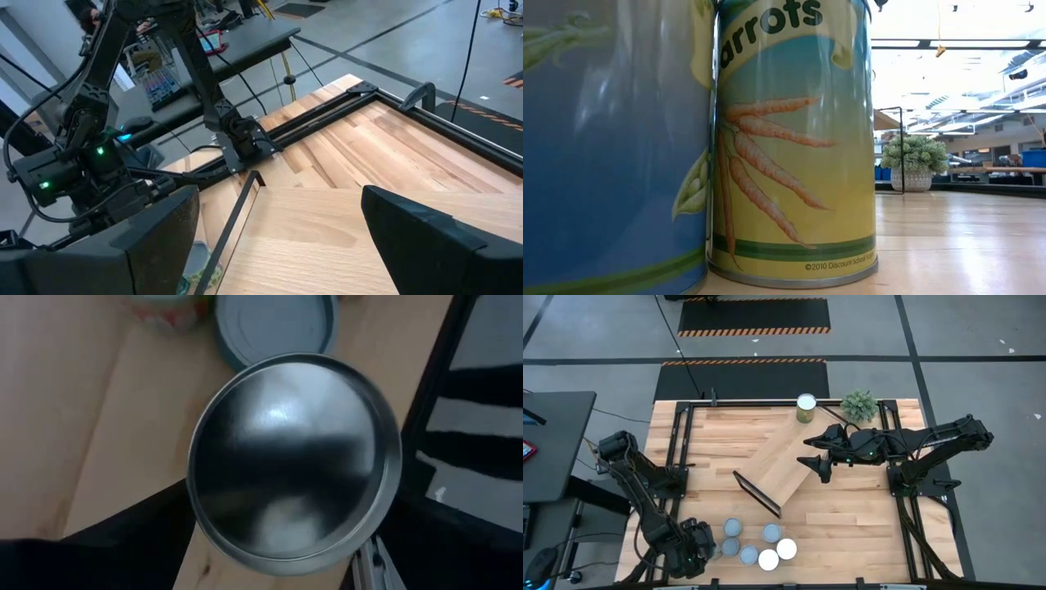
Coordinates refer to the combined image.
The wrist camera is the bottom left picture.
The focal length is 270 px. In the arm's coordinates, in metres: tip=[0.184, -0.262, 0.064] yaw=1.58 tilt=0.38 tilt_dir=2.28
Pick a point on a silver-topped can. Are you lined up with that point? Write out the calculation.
Silver-topped can: pixel (294, 458)
Going straight down, the gripper lands at: (288, 491)
Offset right in the picture ≈ -0.008 m, after correcting for the viewing angle (in raw pixels, the point is right of the landing spot)
Offset up in the picture ≈ 0.017 m
Picture right, in the arm's axes = (cos(yaw), sin(yaw)) = (cos(1.58), sin(1.58)) = (-0.009, 1.000)
Picture up, in the arm's axes = (-sin(yaw), cos(yaw)) = (-1.000, -0.009)
Move = offset right · picture right + offset up · picture up = -0.008 · (-0.009, 1.000) + 0.017 · (-1.000, -0.009) = (-0.017, -0.008) m
Goal = tip + move = (0.184, -0.262) + (-0.017, -0.008) = (0.167, -0.270) m
Distance to move = √((-0.017)² + (-0.008)²) = 0.019 m
Lined up (within 0.02 m)? 0.019 < 0.02, so yes
